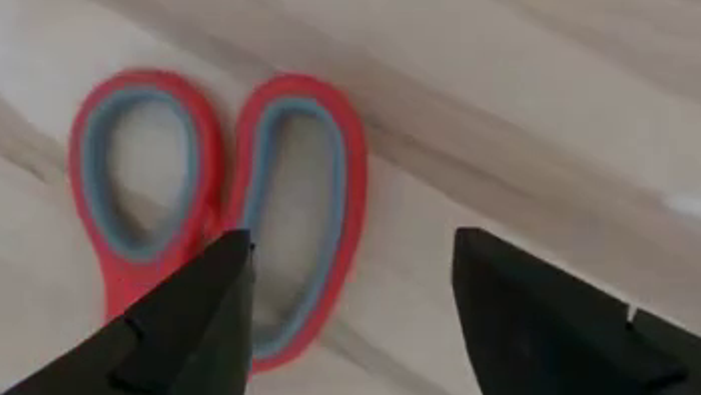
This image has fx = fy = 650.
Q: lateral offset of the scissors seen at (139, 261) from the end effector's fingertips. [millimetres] 48 mm to the left
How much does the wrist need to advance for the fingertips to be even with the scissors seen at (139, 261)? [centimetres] 4.6 cm
